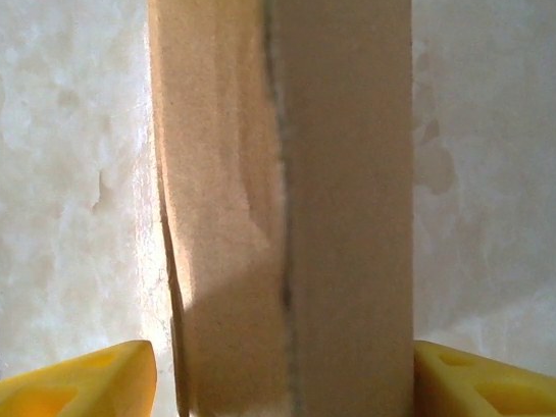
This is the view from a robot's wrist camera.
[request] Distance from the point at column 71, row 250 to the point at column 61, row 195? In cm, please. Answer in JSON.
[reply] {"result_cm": 3.5}
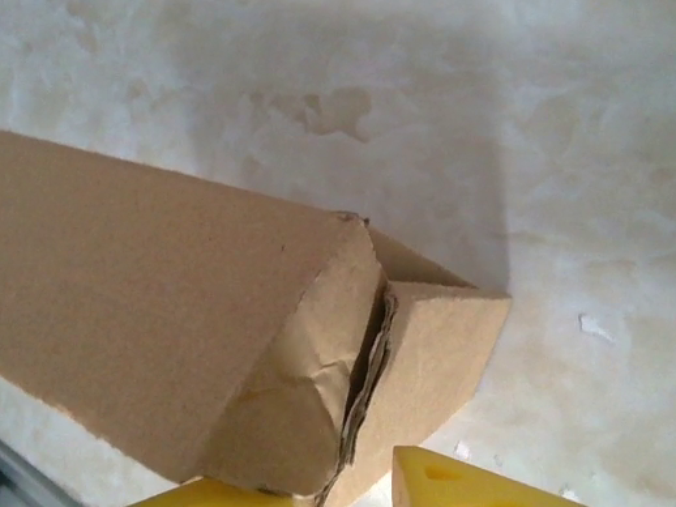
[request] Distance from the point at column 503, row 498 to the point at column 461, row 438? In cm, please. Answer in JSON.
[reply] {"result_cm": 16.9}
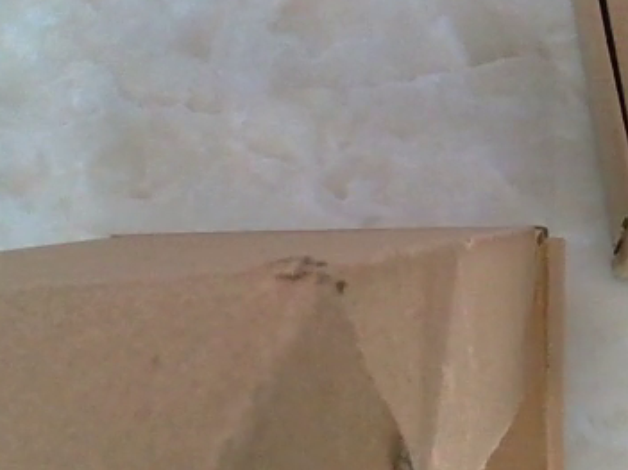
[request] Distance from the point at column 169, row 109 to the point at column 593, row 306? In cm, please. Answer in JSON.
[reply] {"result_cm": 19.7}
